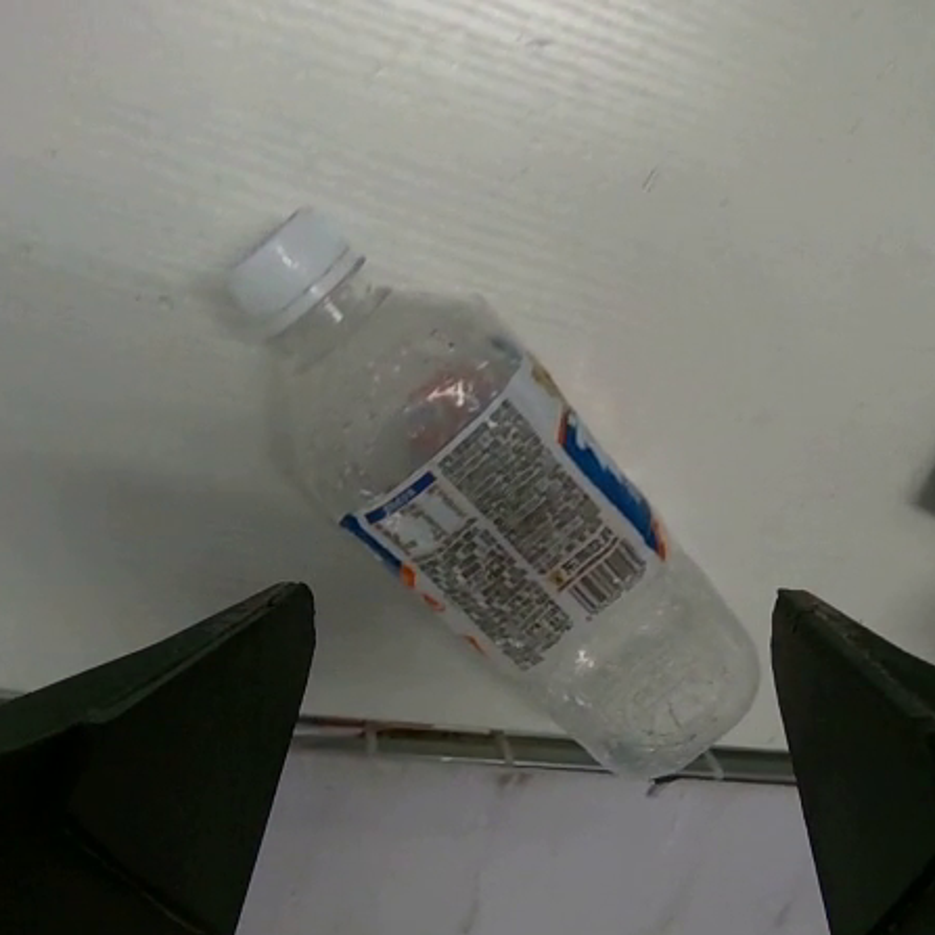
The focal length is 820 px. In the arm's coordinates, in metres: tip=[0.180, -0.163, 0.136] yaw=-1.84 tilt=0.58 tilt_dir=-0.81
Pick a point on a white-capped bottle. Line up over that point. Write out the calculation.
White-capped bottle: pixel (511, 555)
Where the gripper would land: (470, 489)
Offset right in the picture ≈ 0.009 m
Offset up in the picture ≈ -0.019 m
Picture right, in the arm's axes = (cos(yaw), sin(yaw)) = (cos(-1.84), sin(-1.84)) = (-0.266, -0.964)
Picture up, in the arm's axes = (-sin(yaw), cos(yaw)) = (0.964, -0.266)
Move = offset right * picture right + offset up * picture up = 0.009 * (-0.266, -0.964) + (-0.019) * (0.964, -0.266) = (-0.021, -0.004) m
New position = tip + move = (0.180, -0.163) + (-0.021, -0.004) = (0.159, -0.167) m
Distance to move = sqrt((-0.021)^2 + (-0.004)^2) = 0.021 m
Lined up before the move (within 0.02 m)? 0.021 >= 0.02, so no
